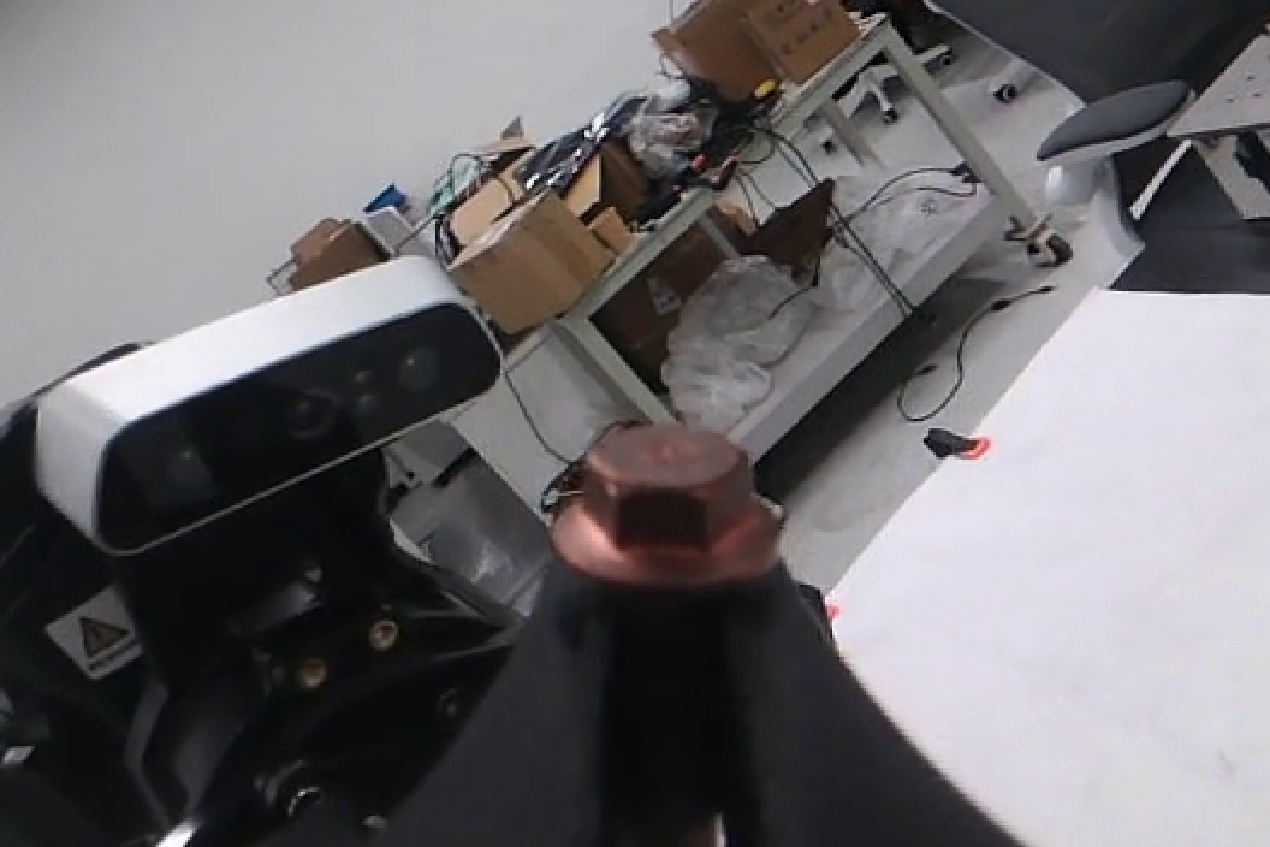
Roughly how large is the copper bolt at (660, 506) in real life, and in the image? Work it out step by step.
Physical size ≈ 1.7 cm
Edges: (571, 506), (763, 506)
Size in the image = 763 - 571 = 192 px
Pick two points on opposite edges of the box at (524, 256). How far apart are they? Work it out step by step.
Physical size ≈ 21.4 cm
Edges: (496, 227), (569, 304)
Size in the image = sqrt((569 - 496)^2 + (304 - 227)^2) = 106 px
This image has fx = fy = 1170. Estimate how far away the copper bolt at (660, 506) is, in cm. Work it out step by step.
Depth = focal length * physical size / size in the image = 1170 * 1.7 / 192 = 10.4 cm
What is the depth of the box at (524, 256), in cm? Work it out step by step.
Depth = focal length * physical size / size in the image = 1170 * 21.4 / 106 = 236.2 cm
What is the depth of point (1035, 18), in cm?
149.8
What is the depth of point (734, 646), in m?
0.10
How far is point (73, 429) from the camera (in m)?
0.18
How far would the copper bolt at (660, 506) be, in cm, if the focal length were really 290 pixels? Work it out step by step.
Depth = focal length * physical size / size in the image = 290 * 1.7 / 192 = 2.6 cm
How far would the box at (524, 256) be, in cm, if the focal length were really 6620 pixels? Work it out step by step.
Depth = focal length * physical size / size in the image = 6620 * 21.4 / 106 = 1336.5 cm
